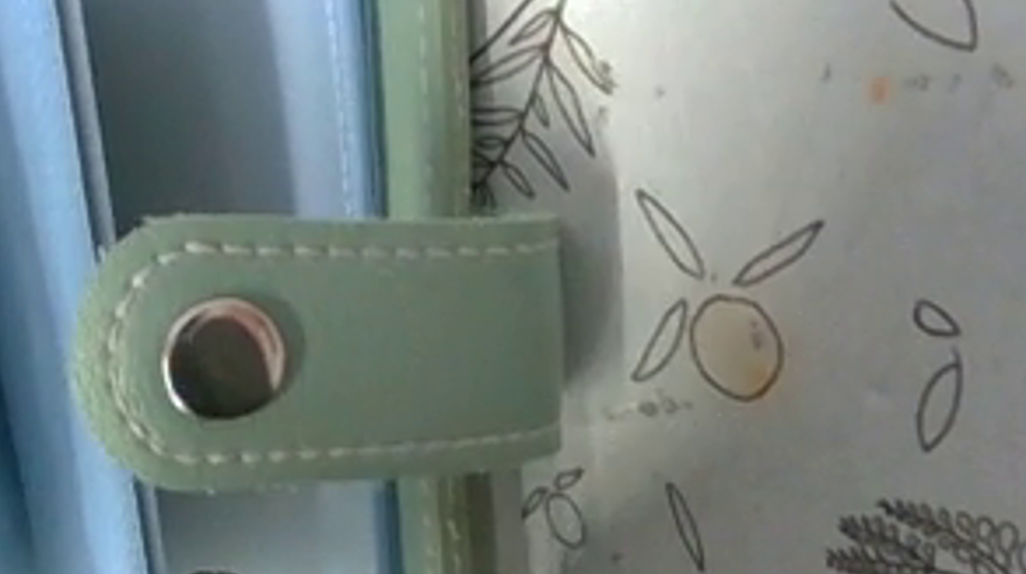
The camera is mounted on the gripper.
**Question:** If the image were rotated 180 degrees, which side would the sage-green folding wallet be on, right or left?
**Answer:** Right

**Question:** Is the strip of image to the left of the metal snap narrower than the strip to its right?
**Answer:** Yes

